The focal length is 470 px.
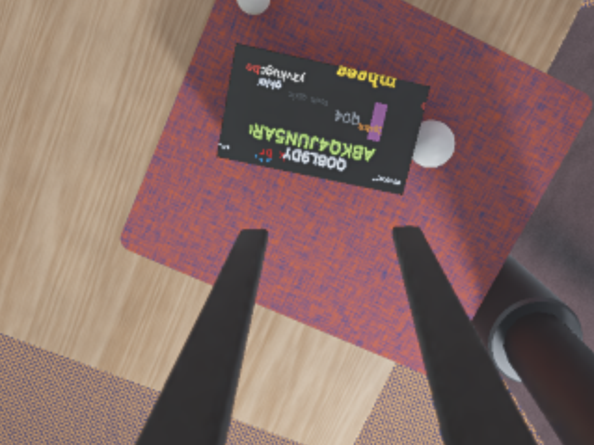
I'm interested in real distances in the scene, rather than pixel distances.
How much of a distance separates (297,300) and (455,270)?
0.153m

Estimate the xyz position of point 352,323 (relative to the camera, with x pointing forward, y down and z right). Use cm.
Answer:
(46.3, 9.6, 5.6)

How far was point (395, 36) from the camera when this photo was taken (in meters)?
0.385

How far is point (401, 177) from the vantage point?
35.4 centimetres

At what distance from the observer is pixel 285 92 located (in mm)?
339

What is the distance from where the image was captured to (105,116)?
0.418 meters

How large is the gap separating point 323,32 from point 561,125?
22.7cm

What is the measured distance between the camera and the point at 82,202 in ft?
1.447

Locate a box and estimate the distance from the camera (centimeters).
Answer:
(321, 120), 34.4 centimeters

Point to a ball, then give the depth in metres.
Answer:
[432, 144], 0.371 metres

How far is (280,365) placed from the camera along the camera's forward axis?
0.481m

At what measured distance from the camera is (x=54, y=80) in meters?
0.411

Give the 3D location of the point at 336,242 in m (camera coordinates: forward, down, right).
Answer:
(0.441, 0.019, 0.038)

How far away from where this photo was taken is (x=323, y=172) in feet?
1.166
